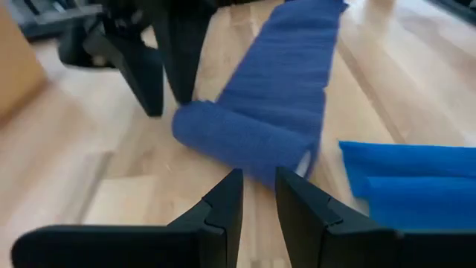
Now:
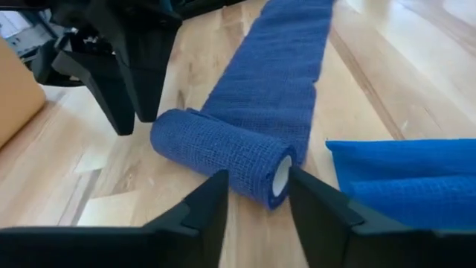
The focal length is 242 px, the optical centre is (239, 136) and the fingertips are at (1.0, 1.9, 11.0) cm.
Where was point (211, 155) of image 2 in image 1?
[236, 145]
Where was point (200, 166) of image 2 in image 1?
[223, 155]
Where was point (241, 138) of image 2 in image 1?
[265, 132]
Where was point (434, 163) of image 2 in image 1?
[433, 166]
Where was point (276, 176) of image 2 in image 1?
[297, 167]
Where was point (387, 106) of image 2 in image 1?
[390, 115]
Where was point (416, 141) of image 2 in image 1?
[417, 146]
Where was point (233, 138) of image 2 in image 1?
[258, 130]
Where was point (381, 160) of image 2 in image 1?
[387, 160]
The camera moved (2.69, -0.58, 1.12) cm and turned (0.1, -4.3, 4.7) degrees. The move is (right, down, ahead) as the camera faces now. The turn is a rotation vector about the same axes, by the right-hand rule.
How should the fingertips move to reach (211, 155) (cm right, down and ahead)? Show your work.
In image 1: (236, 145)
Lens distortion: small
Corrected for the turn = (236, 145) rotated by (-0.1, 4.3, -4.7) degrees = (255, 145)
Disparity in x = 255 − 211 = 44 px
Pixels from centre = 255 − 239 = 16 px
Depth = (focal length × move right − pixels from centre × move ahead) ÷ disparity = (242 × 2.69 − 16 × 1.12) ÷ 44 = (650.98 − 17.92) ÷ 44 = 633.06 ÷ 44 = 14.4 cm
Right of the camera = (x − centre x) × depth ÷ focal length = (211 − 239) × 14.4 ÷ 242 = -1.7 cm
Down from the camera = (y − centre y) × depth ÷ focal length = (155 − 136) × 14.4 ÷ 242 = 1.1 cm
Offset = (right, down, depth) − fingertips = (-1.7, 1.1, 14.4) − (1.0, 1.9, 11.0) = (-2.7, -0.8, 3.4) cm
Between the fingers? no
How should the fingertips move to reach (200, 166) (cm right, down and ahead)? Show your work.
In image 1: (223, 155)
Lens distortion: small
Corrected for the turn = (223, 155) rotated by (-0.1, 4.3, -4.7) degrees = (243, 156)
Disparity in x = 243 − 200 = 43 px
Pixels from centre = 243 − 239 = 4 px
Depth = (focal length × move right − pixels from centre × move ahead) ÷ disparity = (242 × 2.69 − 4 × 1.12) ÷ 43 = (650.98 − 4.48) ÷ 43 = 646.5 ÷ 43 = 15.0 cm
Right of the camera = (x − centre x) × depth ÷ focal length = (200 − 239) × 15.0 ÷ 242 = -2.4 cm
Down from the camera = (y − centre y) × depth ÷ focal length = (166 − 136) × 15.0 ÷ 242 = 1.9 cm
Offset = (right, down, depth) − fingertips = (-2.4, 1.9, 15.0) − (1.0, 1.9, 11.0) = (-3.4, 0.0, 4.0) cm
Between the fingers? no
